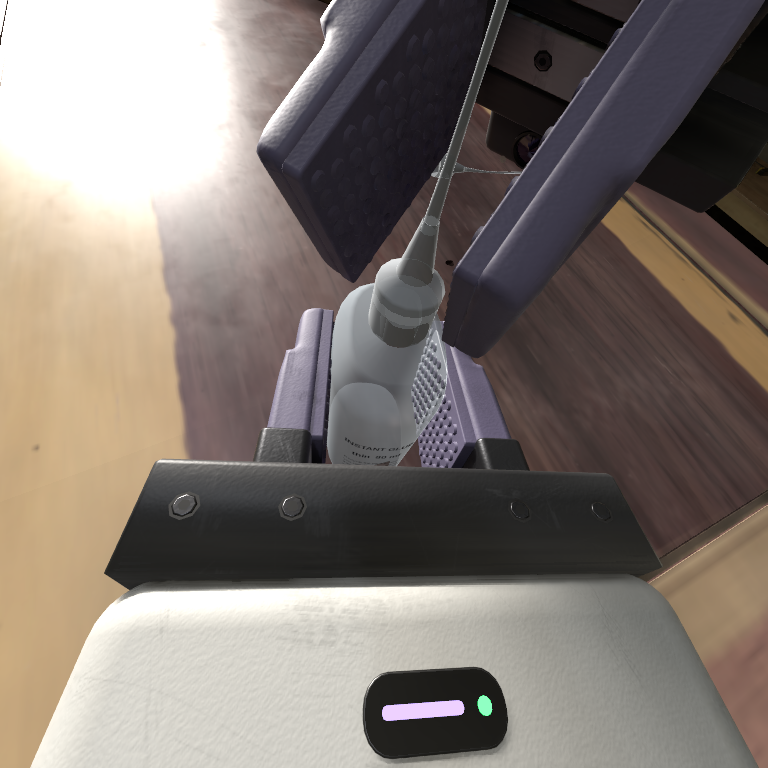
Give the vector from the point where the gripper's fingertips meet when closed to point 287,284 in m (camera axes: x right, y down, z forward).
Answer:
(-0.053, -0.046, 0.065)

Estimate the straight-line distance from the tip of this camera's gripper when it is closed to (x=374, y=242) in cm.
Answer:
5.5

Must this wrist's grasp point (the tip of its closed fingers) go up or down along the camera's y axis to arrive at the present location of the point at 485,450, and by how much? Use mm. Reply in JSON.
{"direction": "down", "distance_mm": 27}

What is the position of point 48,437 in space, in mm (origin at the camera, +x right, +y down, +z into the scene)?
(-134, 21, 136)

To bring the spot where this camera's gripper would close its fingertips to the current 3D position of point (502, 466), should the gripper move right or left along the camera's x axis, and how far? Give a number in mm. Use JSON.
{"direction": "right", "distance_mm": 30}

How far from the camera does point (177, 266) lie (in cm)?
18.9

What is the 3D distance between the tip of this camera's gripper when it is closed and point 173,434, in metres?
0.094

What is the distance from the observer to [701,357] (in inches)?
8.78

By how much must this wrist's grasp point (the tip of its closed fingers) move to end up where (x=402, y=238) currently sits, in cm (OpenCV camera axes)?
(1.5, -8.8, 10.1)

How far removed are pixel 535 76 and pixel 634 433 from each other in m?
0.176

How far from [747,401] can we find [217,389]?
0.306 meters

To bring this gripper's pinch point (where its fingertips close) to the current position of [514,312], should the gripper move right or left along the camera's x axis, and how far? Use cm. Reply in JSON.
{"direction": "right", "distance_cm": 2.0}

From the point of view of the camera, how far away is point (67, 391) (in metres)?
0.146

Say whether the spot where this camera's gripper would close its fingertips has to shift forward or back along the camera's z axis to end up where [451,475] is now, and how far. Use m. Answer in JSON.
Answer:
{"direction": "back", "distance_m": 0.061}

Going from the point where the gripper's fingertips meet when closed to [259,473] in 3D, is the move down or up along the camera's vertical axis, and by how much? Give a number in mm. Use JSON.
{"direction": "down", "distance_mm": 28}

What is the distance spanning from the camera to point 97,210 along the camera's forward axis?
19.9 cm

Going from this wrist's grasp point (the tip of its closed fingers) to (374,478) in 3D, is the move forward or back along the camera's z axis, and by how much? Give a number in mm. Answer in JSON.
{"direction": "back", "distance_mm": 65}

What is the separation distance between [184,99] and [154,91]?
0.024 m

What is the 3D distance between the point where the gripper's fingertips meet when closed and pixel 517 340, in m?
0.111

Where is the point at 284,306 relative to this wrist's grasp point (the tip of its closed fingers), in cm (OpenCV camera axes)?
(-5.2, -3.2, 5.7)
